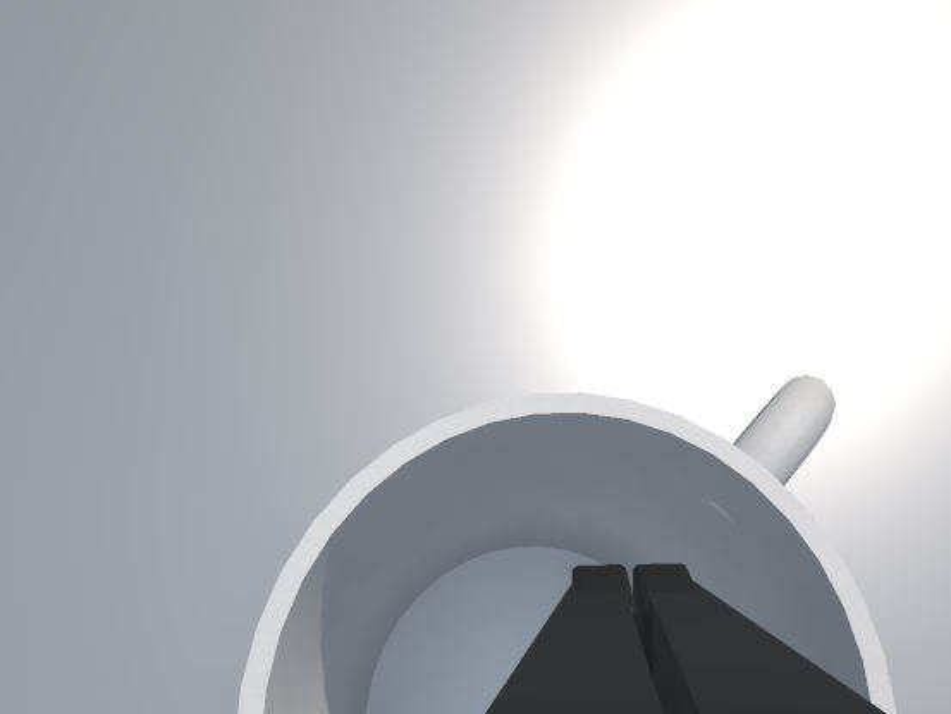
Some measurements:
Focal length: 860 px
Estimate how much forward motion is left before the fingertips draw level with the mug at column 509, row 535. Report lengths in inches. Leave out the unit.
2.6
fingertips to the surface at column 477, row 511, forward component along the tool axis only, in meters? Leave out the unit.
0.037
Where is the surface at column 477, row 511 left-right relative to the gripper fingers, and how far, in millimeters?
left: 26
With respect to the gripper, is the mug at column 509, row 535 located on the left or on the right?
left
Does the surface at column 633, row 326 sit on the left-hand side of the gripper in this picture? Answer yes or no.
No
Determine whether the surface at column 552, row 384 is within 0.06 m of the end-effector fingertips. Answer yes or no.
No
